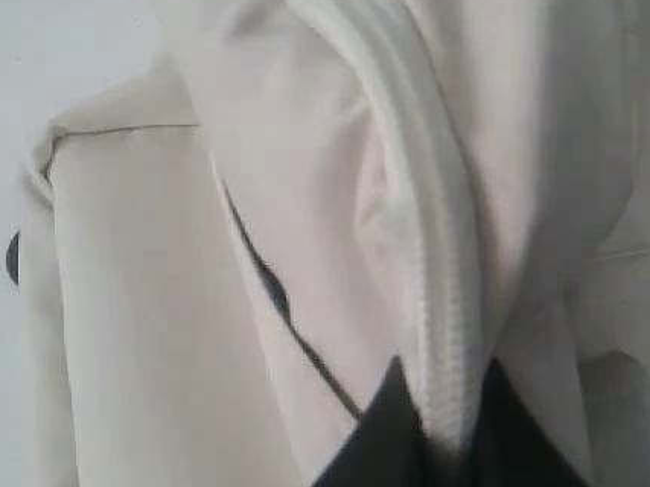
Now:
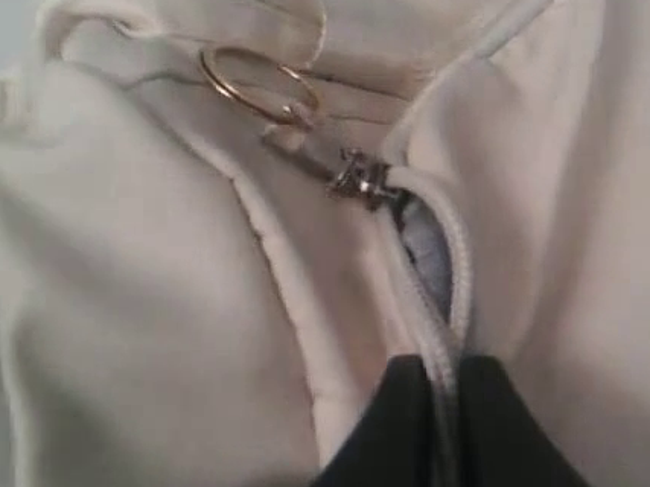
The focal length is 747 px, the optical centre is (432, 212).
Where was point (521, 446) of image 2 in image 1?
on the gripper
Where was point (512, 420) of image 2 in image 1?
on the gripper
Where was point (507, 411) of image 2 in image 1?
on the gripper
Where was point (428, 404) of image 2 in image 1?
on the gripper
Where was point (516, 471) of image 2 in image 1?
on the gripper
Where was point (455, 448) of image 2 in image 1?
on the gripper
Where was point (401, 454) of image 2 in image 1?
on the gripper
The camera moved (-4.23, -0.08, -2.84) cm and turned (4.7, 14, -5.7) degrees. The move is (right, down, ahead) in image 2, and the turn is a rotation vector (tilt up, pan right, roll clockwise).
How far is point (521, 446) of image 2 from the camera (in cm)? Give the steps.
Same point in image 1: it moves with the camera, so can't triangulate
Estimated depth: about 8.8 cm
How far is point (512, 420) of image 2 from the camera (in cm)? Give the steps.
Same point in image 1: it moves with the camera, so can't triangulate
Estimated depth: about 9.4 cm
